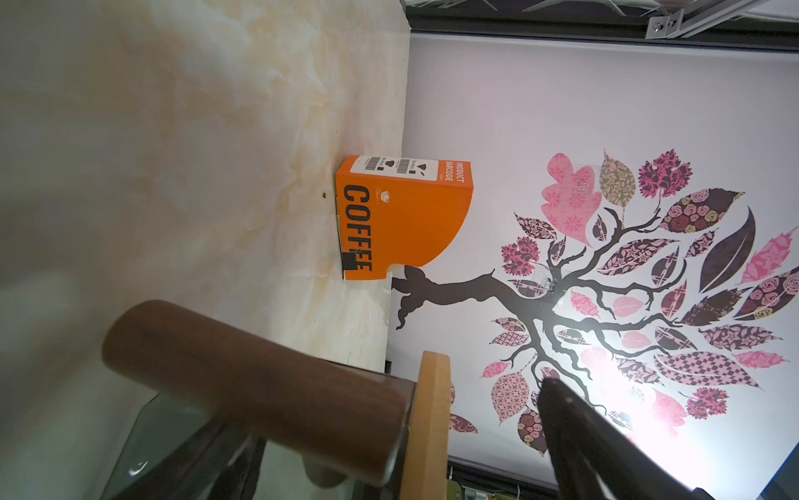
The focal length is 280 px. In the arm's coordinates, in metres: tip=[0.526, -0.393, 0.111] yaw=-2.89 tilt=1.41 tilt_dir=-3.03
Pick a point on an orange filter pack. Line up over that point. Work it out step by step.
Orange filter pack: at (403, 200)
Spot straight below the gripper: (163, 358)
Offset right in the image ≈ 0.164 m
Offset up in the image ≈ -0.014 m, after correcting for the viewing angle (in raw pixels, the point is above the landing spot)
Image right, in the arm's axes = (cos(yaw), sin(yaw)) = (cos(-2.89), sin(-2.89)) = (-0.969, -0.249)
Image up, in the arm's axes = (-sin(yaw), cos(yaw)) = (0.249, -0.969)
Move = offset right × image right + offset up × image up = 0.164 × (-0.969, -0.249) + (-0.014) × (0.249, -0.969) = (-0.162, -0.027) m
Target = tip + move = (0.526, -0.393) + (-0.162, -0.027) = (0.364, -0.420) m
Distance to move = √((-0.162)² + (-0.027)²) = 0.164 m
Lined up before moving (within 0.02 m)? 0.164 ≥ 0.02, so no
